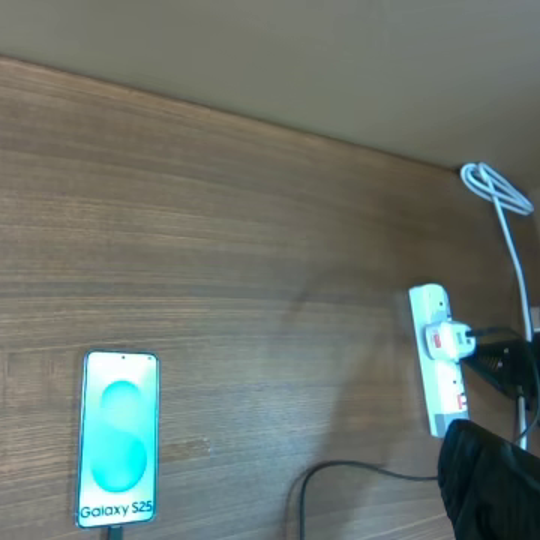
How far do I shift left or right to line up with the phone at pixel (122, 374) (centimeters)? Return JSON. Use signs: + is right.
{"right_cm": -8.1}
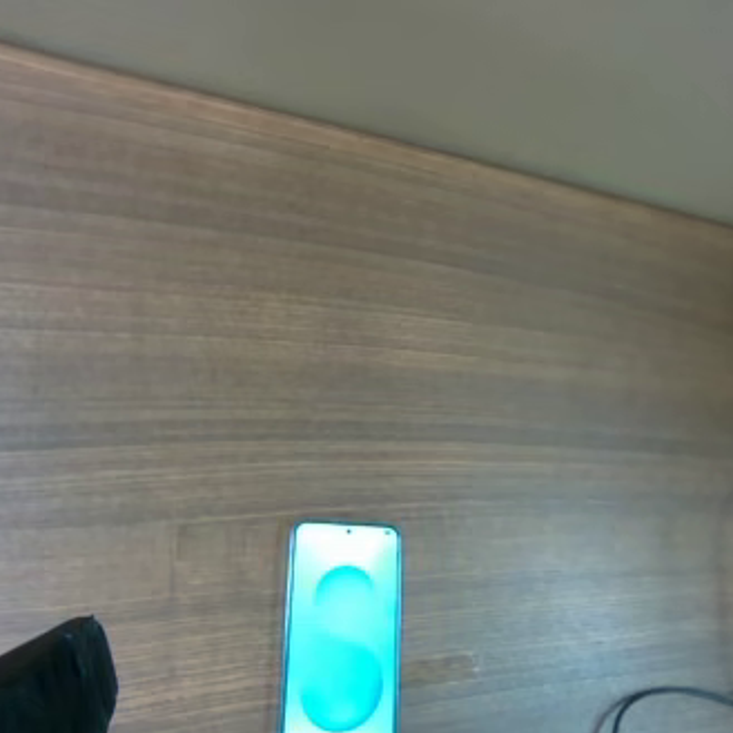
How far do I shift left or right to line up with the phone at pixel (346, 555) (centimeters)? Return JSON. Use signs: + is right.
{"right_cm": -7.8}
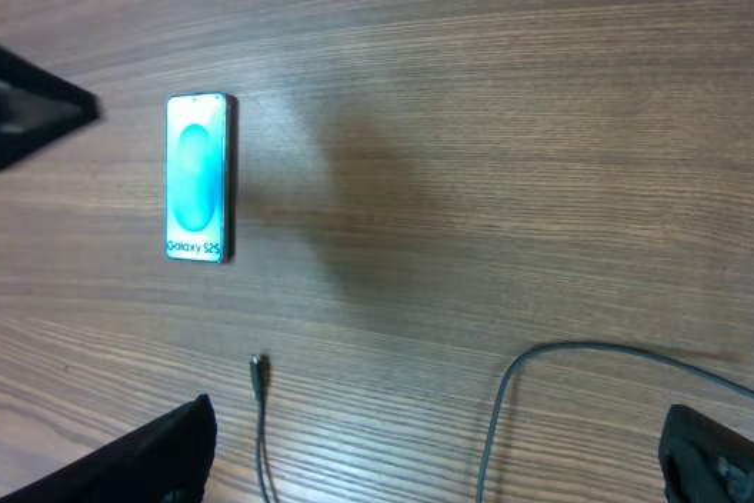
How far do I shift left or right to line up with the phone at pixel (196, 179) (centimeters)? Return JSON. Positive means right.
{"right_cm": -21.3}
